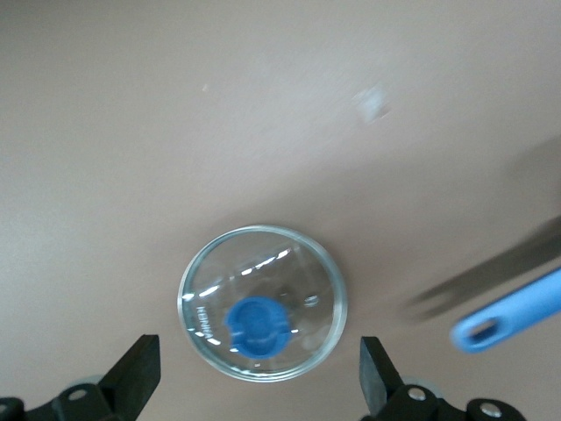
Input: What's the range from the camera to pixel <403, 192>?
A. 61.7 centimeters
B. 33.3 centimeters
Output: B. 33.3 centimeters
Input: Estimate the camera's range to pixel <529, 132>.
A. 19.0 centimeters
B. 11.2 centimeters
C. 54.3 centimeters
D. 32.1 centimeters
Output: D. 32.1 centimeters
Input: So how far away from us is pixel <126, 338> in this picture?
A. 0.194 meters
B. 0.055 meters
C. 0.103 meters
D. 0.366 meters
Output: D. 0.366 meters
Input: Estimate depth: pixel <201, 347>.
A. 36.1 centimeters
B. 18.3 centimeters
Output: A. 36.1 centimeters
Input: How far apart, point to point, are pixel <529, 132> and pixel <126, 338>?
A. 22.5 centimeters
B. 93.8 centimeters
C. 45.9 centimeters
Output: C. 45.9 centimeters
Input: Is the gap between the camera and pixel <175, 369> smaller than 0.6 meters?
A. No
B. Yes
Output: B. Yes
